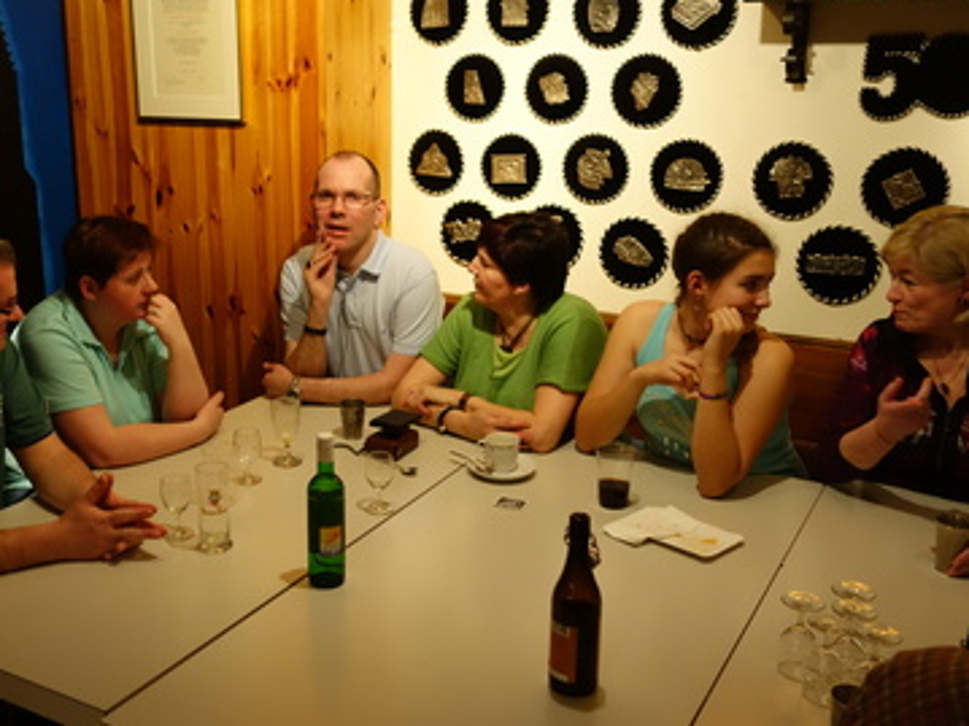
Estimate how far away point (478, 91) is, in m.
3.14
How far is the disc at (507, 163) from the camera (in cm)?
302.3
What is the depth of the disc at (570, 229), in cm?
300.5
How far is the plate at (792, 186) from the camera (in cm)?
270.0
